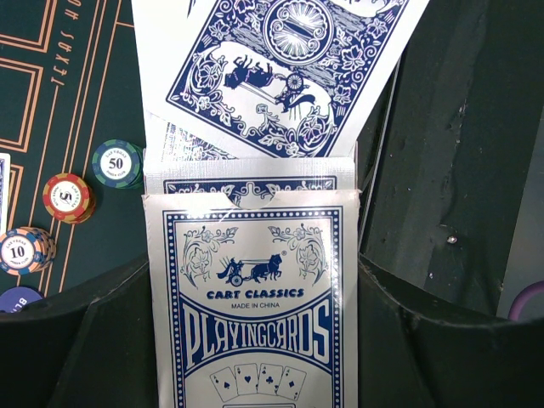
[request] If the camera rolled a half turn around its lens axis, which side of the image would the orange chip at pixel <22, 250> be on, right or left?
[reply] right
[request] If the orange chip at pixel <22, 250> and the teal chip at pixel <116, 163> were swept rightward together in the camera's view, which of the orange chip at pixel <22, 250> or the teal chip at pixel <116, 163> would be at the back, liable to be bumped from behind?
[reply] the orange chip
